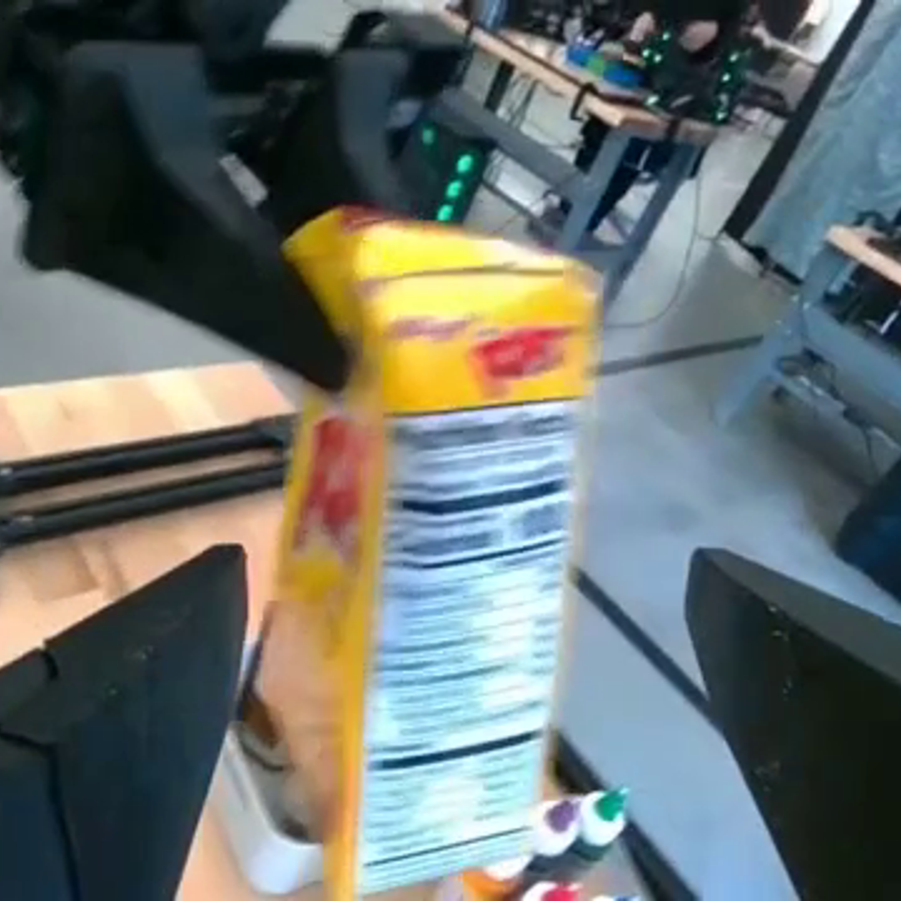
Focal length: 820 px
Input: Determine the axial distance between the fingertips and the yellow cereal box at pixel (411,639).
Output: 18 mm.
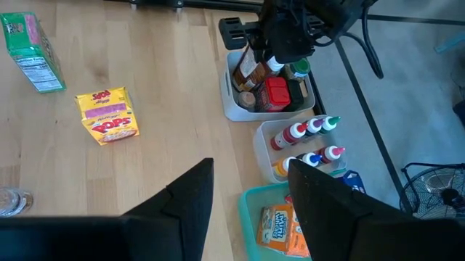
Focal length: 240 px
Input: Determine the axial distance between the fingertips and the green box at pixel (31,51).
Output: 261 mm.
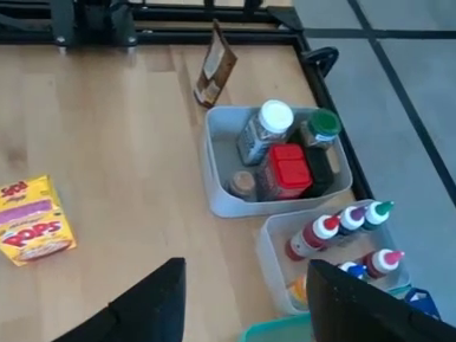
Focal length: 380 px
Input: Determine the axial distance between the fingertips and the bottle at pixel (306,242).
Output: 356 mm.
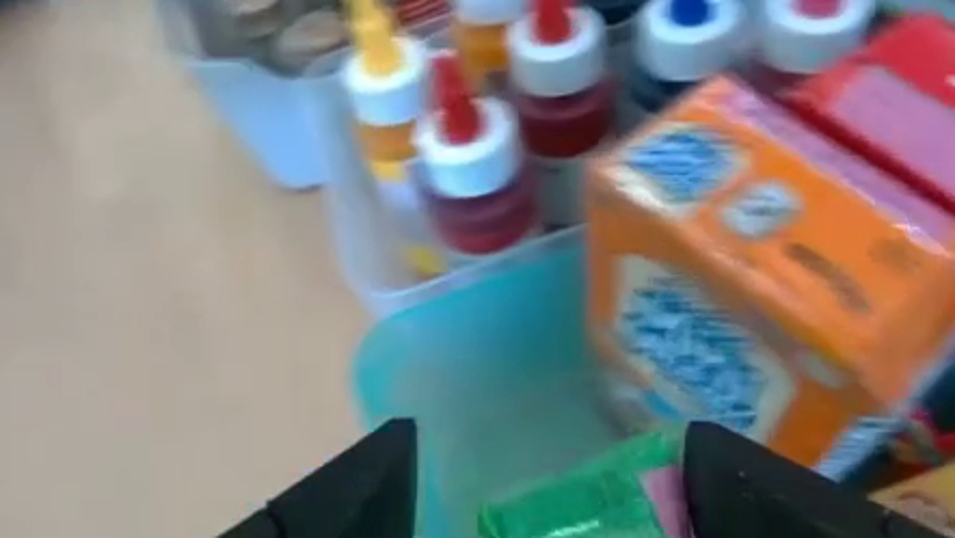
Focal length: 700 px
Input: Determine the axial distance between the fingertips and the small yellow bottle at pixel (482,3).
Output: 166 mm.
